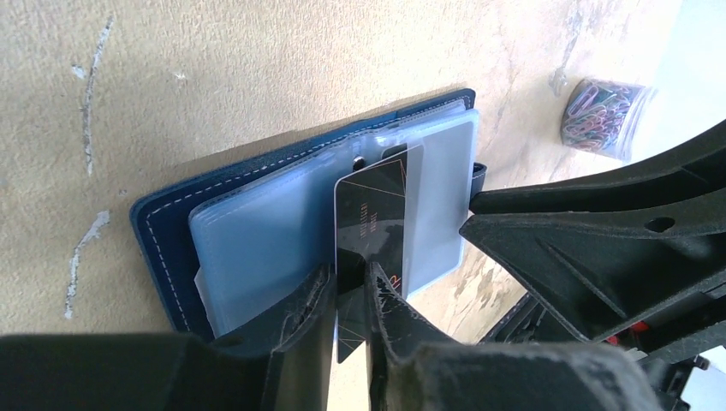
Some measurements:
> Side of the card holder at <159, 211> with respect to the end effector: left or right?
Left
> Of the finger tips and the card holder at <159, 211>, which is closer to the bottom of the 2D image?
The finger tips
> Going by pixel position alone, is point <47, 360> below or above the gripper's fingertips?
Below
